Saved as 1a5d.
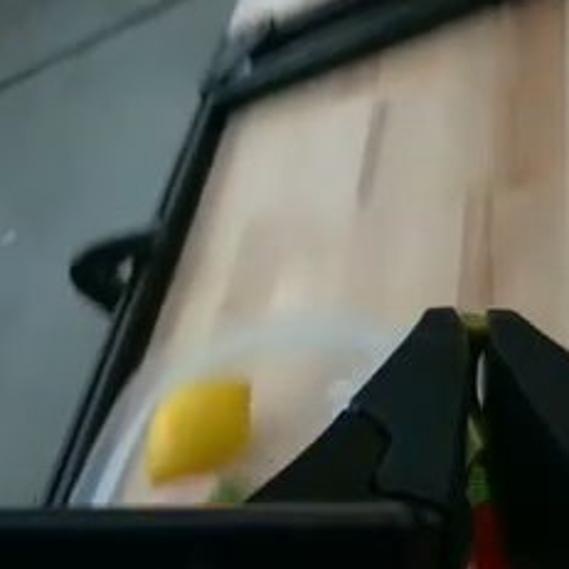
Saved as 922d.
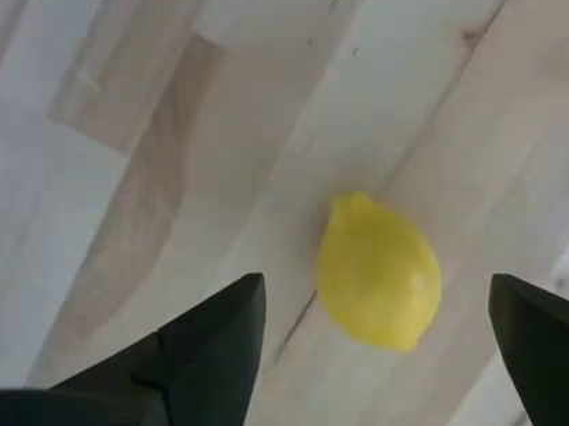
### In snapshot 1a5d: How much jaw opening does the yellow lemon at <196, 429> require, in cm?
4.7 cm

